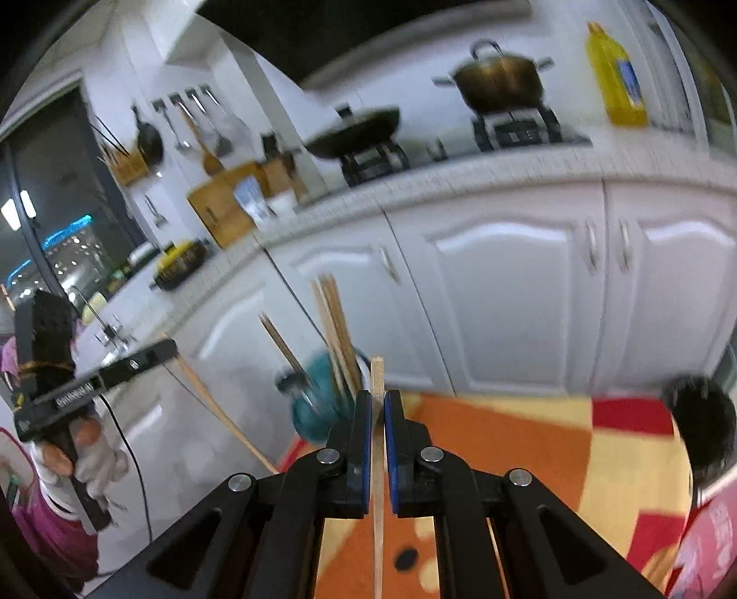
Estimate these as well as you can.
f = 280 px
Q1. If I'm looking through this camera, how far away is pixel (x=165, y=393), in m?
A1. 0.579 meters

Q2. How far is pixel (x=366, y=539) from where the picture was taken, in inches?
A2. 11.0 inches

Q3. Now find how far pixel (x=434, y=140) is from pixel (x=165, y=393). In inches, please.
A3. 46.3 inches

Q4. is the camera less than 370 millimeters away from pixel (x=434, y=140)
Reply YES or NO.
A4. NO

